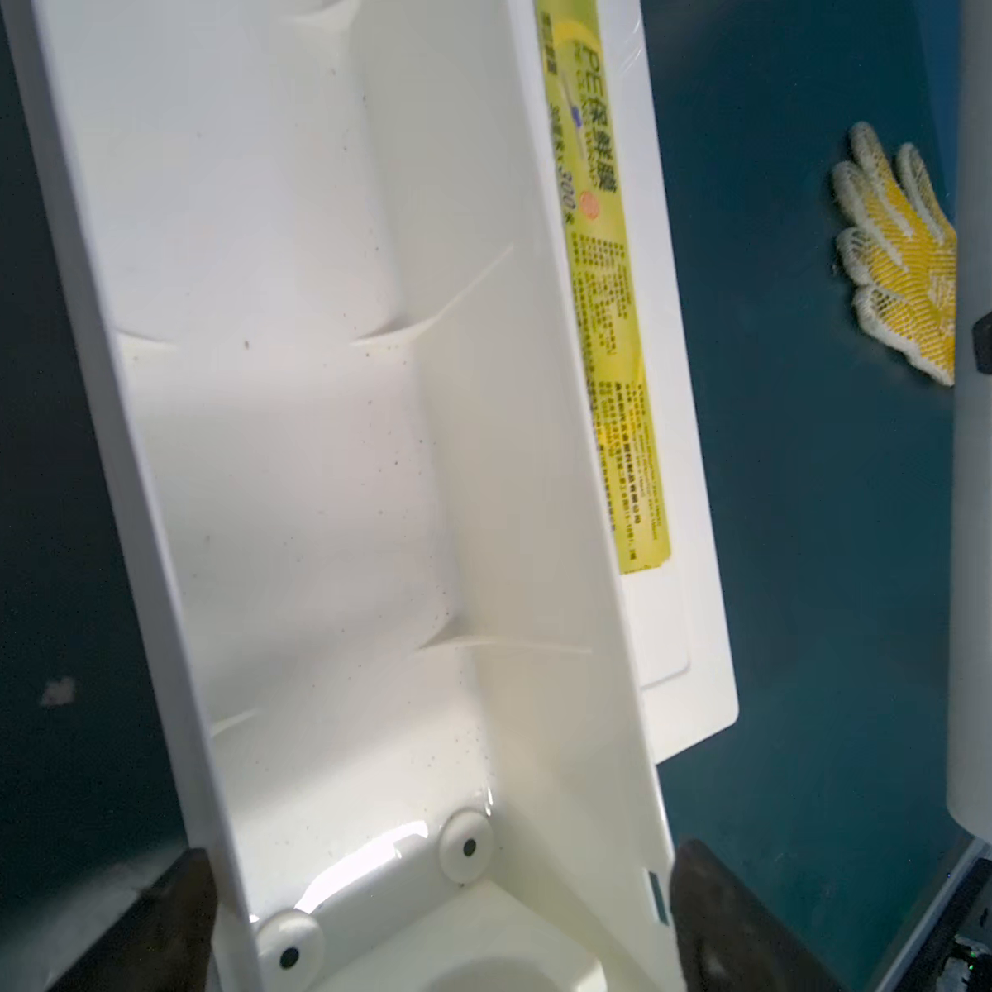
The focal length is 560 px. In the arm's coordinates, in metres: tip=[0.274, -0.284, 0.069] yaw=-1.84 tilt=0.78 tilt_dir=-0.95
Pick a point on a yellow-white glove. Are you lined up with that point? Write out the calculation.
Yellow-white glove: at (897, 250)
Spot straight below the gripper: (324, 752)
Error right in the picture ≈ 0.362 m
Error up in the picture ≈ 0.237 m
Picture right, in the arm's axes = (cos(yaw), sin(yaw)) = (cos(-1.84), sin(-1.84)) = (-0.266, -0.964)
Picture up, in the arm's axes = (-sin(yaw), cos(yaw)) = (0.964, -0.266)
Move = error right × picture right + error up × picture up = 0.362 × (-0.266, -0.964) + 0.237 × (0.964, -0.266) = (0.132, -0.412) m
Goal = tip + move = (0.274, -0.284) + (0.132, -0.412) = (0.406, -0.696) m
Distance to move = √(0.132² + (-0.412)²) = 0.433 m
Lined up (within 0.02 m)? 0.433 ≥ 0.02, so no
